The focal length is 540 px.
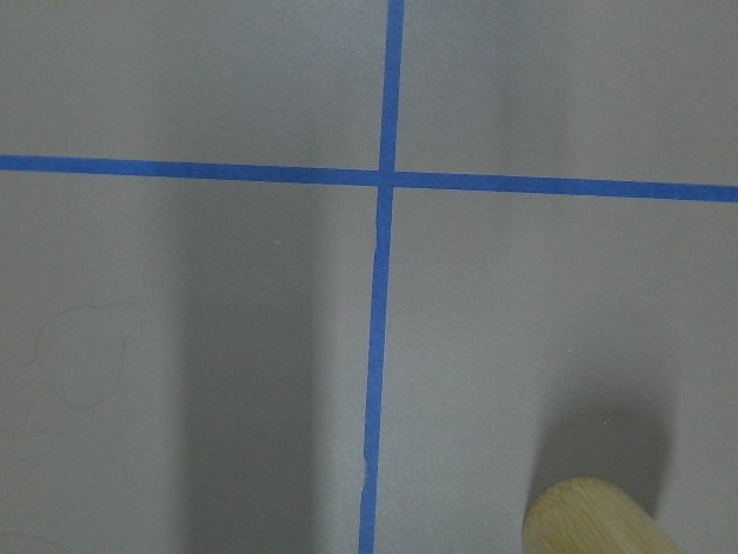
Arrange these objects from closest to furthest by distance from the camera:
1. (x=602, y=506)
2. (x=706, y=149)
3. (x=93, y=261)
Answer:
(x=602, y=506), (x=706, y=149), (x=93, y=261)

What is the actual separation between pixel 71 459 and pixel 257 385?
0.455 feet

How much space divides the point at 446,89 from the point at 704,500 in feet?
1.02

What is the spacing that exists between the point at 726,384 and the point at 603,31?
0.23 m

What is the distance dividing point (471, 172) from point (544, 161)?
0.05 meters

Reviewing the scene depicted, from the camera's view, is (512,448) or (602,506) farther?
(512,448)

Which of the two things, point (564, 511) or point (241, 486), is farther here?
point (241, 486)

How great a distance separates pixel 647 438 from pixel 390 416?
16.5 cm

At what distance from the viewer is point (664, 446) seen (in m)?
0.35

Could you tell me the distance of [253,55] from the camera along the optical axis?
347 mm

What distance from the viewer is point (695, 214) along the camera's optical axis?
338 millimetres

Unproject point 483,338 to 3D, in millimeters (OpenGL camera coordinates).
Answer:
(73, -39, -350)

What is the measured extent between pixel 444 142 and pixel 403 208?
4.9cm

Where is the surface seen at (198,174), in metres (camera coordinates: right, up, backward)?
(-0.111, 0.066, -0.353)

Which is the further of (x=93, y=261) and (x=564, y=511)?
(x=93, y=261)

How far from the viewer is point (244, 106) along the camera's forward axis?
1.145 feet

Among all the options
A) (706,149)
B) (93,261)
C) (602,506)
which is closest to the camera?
(602,506)

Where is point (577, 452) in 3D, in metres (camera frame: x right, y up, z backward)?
(0.134, -0.113, -0.351)

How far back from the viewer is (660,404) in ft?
1.14

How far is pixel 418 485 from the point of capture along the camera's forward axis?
0.36 m

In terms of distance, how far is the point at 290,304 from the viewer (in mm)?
355

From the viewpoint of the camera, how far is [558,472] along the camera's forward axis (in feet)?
1.16

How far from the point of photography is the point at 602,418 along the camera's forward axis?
0.35 meters
